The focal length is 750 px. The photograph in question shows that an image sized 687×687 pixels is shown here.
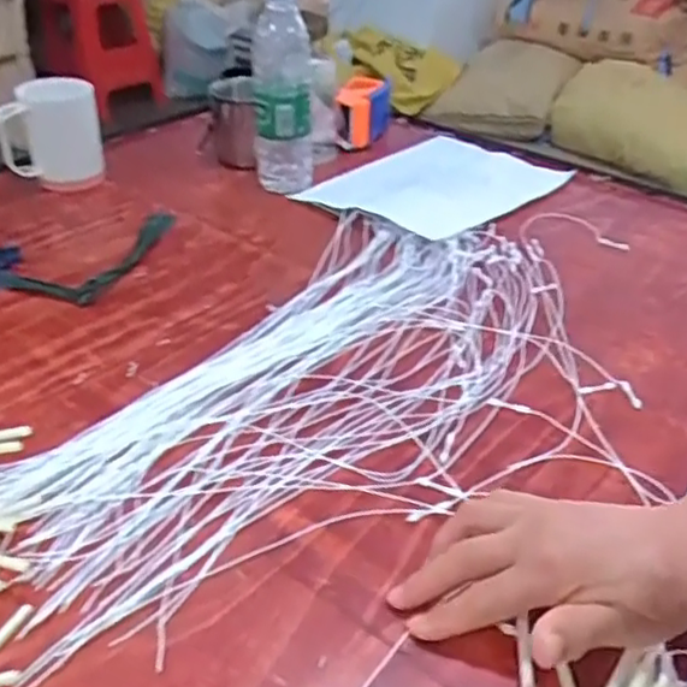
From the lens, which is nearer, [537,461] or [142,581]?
[142,581]

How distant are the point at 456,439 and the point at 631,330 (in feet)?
0.733

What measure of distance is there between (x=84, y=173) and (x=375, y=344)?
439 millimetres

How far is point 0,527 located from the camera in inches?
16.92

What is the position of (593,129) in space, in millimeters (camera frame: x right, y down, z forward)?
(821, -702, 2476)

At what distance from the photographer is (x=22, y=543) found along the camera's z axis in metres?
0.436

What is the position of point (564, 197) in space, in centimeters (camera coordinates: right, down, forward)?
(25.2, -16.5, 85.6)

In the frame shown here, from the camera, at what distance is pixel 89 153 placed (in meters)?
0.850

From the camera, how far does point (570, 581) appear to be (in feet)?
1.180

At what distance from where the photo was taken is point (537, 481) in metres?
0.500

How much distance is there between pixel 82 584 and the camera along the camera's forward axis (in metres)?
0.419

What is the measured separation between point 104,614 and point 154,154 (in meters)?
0.720

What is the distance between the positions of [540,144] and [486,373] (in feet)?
7.267

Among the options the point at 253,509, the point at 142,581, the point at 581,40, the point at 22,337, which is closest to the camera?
the point at 142,581

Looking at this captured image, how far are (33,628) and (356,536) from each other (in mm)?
184

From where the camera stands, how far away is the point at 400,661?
0.383 m

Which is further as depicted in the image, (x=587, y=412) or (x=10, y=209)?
(x=10, y=209)

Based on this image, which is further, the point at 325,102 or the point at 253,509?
the point at 325,102

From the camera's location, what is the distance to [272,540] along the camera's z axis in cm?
44.9

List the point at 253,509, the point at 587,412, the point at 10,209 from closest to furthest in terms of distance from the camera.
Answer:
the point at 253,509 < the point at 587,412 < the point at 10,209

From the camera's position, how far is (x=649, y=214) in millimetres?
853

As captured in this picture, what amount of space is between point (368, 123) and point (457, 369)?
515mm

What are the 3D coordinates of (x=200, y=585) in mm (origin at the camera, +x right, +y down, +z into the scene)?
(-81, 137, 423)
